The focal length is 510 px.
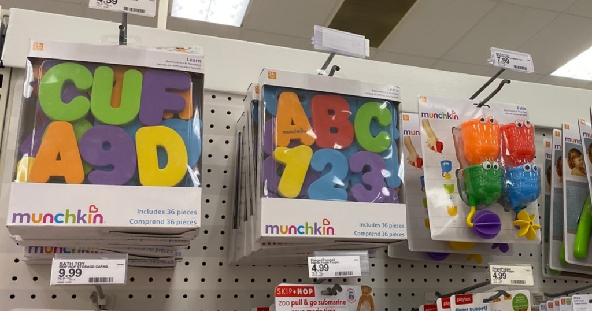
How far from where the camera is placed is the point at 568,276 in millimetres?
1162

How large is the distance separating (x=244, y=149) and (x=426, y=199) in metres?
0.34

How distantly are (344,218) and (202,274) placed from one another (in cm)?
33

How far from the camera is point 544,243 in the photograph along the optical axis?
1.17m

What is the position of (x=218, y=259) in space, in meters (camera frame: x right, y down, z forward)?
(-0.15, 0.20, 0.95)

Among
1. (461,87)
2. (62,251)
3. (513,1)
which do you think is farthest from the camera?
(513,1)

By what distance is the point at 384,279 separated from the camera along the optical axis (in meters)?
1.03

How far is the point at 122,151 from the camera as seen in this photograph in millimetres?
692

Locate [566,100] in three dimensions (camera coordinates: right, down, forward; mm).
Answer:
(684, -138, 1278)

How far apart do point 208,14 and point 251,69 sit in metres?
2.20

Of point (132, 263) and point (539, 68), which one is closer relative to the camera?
point (132, 263)

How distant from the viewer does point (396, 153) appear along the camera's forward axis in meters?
0.84

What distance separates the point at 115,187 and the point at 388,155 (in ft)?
1.39

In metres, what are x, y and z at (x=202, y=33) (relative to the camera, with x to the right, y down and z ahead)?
(-0.59, -0.78, 3.22)

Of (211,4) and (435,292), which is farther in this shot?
(211,4)

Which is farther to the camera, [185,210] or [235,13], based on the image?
[235,13]

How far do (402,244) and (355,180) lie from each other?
12.2 inches

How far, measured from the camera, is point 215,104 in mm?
1019

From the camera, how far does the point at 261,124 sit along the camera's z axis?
0.78 metres

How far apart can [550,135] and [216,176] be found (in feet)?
2.74

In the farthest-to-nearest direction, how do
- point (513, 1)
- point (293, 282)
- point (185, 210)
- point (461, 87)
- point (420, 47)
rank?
point (420, 47) > point (513, 1) > point (461, 87) > point (293, 282) > point (185, 210)

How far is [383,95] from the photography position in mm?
861

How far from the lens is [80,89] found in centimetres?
72
